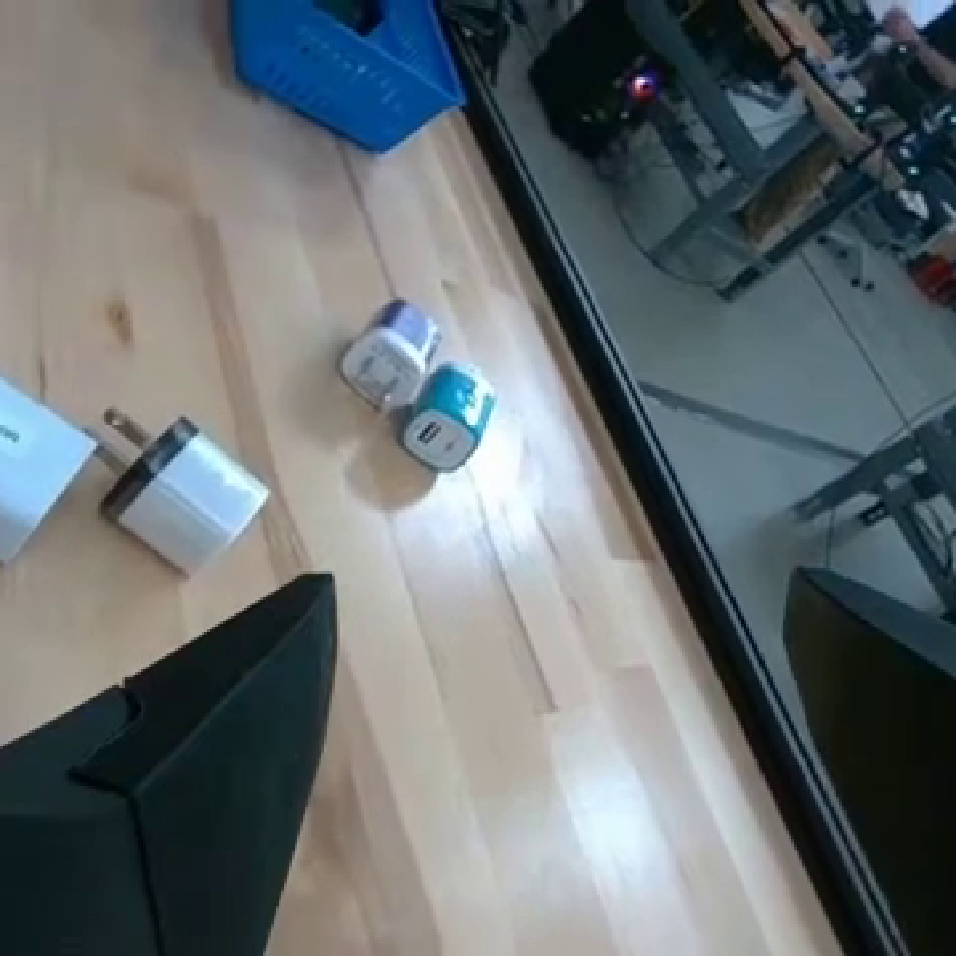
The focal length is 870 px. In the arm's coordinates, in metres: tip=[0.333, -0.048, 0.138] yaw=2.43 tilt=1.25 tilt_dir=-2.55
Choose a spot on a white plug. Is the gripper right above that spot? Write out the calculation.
White plug: at (184, 500)
Going straight down, the gripper lands at: (127, 937)
Error right in the picture: about -0.027 m (as if seen from straight overhead; perspective puts the point's pixel right of the landing spot)
Error up in the picture: about 0.098 m
Picture right, in the arm's axes = (cos(yaw), sin(yaw)) = (cos(2.43), sin(2.43)) = (-0.757, 0.653)
Picture up, in the arm's axes = (-sin(yaw), cos(yaw)) = (-0.653, -0.757)
Move = error right * picture right + error up * picture up = -0.027 * (-0.757, 0.653) + 0.098 * (-0.653, -0.757) = (-0.044, -0.092) m
Target = tip + move = (0.333, -0.048) + (-0.044, -0.092) = (0.289, -0.140) m
Distance to move = sqrt((-0.044)^2 + (-0.092)^2) = 0.102 m
Lined up (within 0.02 m)? 0.102 >= 0.02, so no
